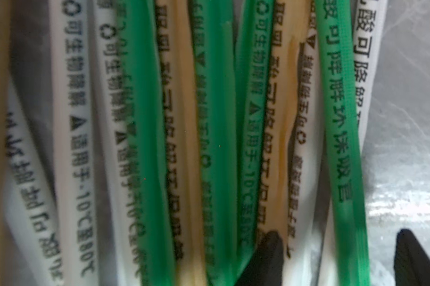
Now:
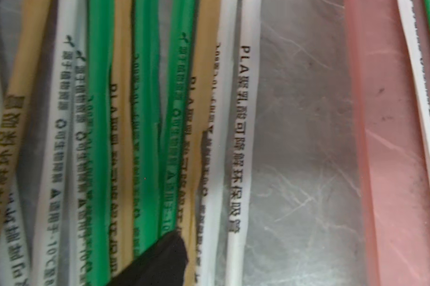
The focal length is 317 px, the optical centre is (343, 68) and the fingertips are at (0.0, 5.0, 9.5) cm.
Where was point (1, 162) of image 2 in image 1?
out of view
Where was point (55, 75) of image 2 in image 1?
out of view
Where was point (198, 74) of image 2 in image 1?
out of view
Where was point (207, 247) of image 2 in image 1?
[303, 213]
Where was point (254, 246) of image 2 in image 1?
[367, 216]
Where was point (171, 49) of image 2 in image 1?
out of view
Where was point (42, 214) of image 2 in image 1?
[61, 151]
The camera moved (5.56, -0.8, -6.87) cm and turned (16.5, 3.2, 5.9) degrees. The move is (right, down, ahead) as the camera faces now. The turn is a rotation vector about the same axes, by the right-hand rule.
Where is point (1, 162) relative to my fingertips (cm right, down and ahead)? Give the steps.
Match in image 1: out of view, so can't triangulate
Depth: about 14.0 cm
Right of the camera: about -15.1 cm
Down from the camera: about 3.9 cm
From the fingertips = (right, down, depth) - fingertips = (-15.1, 3.9, 14.0) - (0.0, 5.0, 9.5) = (-15.1, -1.1, 4.5) cm
Between the fingers? no
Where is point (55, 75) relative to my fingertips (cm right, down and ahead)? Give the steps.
Match in image 1: out of view, so can't triangulate
Depth: about 15.0 cm
Right of the camera = (x - centre x) * depth / focal length = (55 - 343) * 15.0 / 317 = -13.6 cm
Down from the camera = (y - centre y) * depth / focal length = (75 - 68) * 15.0 / 317 = 0.3 cm
From the fingertips = (right, down, depth) - fingertips = (-13.6, 0.3, 15.0) - (0.0, 5.0, 9.5) = (-13.6, -4.7, 5.5) cm
Between the fingers? no
